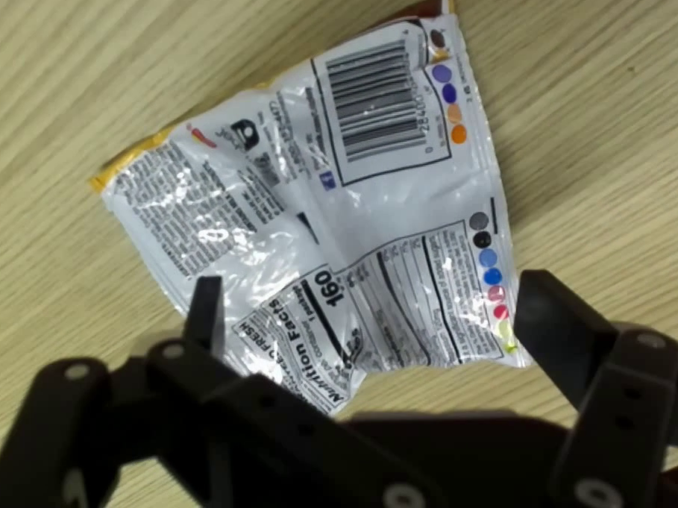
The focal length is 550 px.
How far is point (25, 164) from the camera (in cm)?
20.1
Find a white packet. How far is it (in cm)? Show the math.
Location: (308, 209)
Edge pixels: (266, 82), (408, 367)
Size in pixels = √((408 − 266)² + (367 − 82)²) = 318 px
Real size ≈ 11.6 cm
Distance from the camera = focal length × real size / size in pixels = 550 × 11.6 / 318 = 20.1 cm
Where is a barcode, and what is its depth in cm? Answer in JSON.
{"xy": [375, 101], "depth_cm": 17.4}
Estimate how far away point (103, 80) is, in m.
0.185
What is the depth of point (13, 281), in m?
0.221
